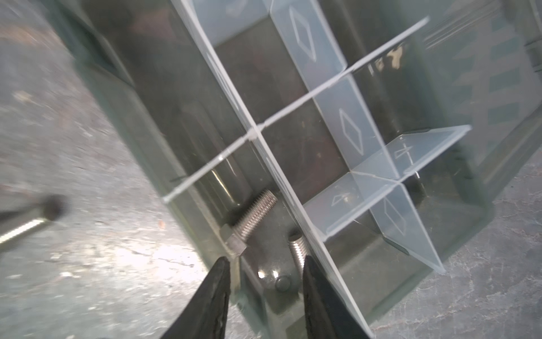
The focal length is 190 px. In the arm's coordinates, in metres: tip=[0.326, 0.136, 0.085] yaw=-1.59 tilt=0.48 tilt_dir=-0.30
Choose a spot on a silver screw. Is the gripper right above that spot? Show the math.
Silver screw: pixel (245, 226)
Spot straight below the gripper: (254, 232)
Error right in the picture: about -0.007 m
Error up in the picture: about 0.005 m
Picture right, in the arm's axes = (cos(yaw), sin(yaw)) = (cos(-1.59), sin(-1.59)) = (-0.019, -1.000)
Picture up, in the arm's axes = (-sin(yaw), cos(yaw)) = (1.000, -0.019)
Move = error right * picture right + error up * picture up = -0.007 * (-0.019, -1.000) + 0.005 * (1.000, -0.019) = (0.005, 0.007) m
Target = tip + move = (0.326, 0.136) + (0.005, 0.007) = (0.331, 0.143) m
Length of the move = sqrt(0.005^2 + 0.007^2) = 0.009 m
Lined up (within 0.02 m)? 0.009 < 0.02, so yes
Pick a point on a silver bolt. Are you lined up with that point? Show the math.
Silver bolt: pixel (298, 244)
Spot straight below the gripper: (254, 232)
Error right in the picture: about 0.036 m
Error up in the picture: about -0.012 m
Picture right, in the arm's axes = (cos(yaw), sin(yaw)) = (cos(-1.59), sin(-1.59)) = (-0.019, -1.000)
Picture up, in the arm's axes = (-sin(yaw), cos(yaw)) = (1.000, -0.019)
Move = error right * picture right + error up * picture up = 0.036 * (-0.019, -1.000) + (-0.012) * (1.000, -0.019) = (-0.013, -0.036) m
Target = tip + move = (0.326, 0.136) + (-0.013, -0.036) = (0.313, 0.100) m
Length of the move = sqrt((-0.013)^2 + (-0.036)^2) = 0.038 m
Lined up (within 0.02 m)? 0.038 >= 0.02, so no
